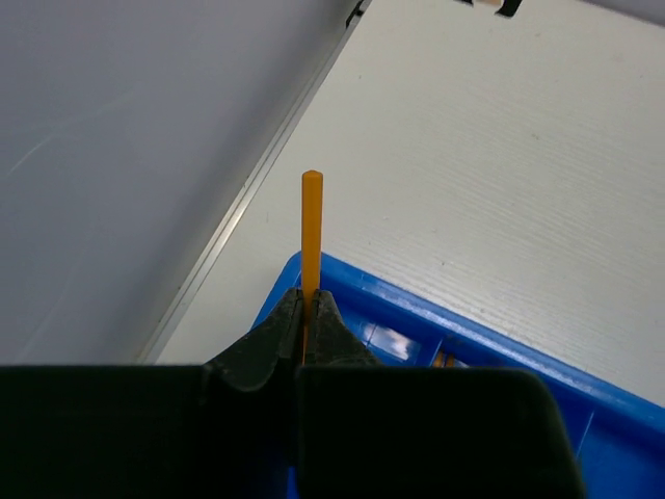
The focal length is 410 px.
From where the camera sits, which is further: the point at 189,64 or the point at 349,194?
the point at 349,194

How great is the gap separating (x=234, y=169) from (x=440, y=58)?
194 millimetres

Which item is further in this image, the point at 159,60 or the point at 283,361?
the point at 159,60

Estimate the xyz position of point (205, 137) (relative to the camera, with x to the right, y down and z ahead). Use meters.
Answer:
(-0.087, -0.084, 0.296)

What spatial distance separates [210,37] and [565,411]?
1.005ft

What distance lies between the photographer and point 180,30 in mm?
230

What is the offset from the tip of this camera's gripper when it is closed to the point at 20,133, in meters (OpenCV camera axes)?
(-0.128, -0.069, 0.027)

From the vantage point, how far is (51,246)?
218 mm

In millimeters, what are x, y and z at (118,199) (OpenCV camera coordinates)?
(-125, -33, 247)

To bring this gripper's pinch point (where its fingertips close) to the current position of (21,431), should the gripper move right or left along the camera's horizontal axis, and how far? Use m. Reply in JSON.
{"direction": "left", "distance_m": 0.018}

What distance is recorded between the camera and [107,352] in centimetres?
30.6

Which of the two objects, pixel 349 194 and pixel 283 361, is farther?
pixel 349 194

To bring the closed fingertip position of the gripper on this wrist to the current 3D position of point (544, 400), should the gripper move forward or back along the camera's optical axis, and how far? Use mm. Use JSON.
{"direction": "back", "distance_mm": 117}

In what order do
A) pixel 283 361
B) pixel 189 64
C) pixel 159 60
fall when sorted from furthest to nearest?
pixel 189 64
pixel 159 60
pixel 283 361

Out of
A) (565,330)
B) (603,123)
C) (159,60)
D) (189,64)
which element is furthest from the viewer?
(603,123)

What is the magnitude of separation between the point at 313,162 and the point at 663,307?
0.868 feet

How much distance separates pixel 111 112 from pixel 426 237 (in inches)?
8.45

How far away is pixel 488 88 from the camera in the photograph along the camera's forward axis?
321 mm

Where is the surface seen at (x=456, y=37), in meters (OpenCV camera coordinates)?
(0.109, -0.178, 0.335)

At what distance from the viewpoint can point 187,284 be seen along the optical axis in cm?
32.9

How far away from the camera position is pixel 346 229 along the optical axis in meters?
0.306

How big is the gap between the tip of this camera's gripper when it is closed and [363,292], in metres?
0.068

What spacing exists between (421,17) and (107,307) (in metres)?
0.339

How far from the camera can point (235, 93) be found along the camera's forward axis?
11.93 inches

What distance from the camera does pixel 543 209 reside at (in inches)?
11.59

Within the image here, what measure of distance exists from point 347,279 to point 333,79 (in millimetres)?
201

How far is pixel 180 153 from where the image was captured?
27.9cm
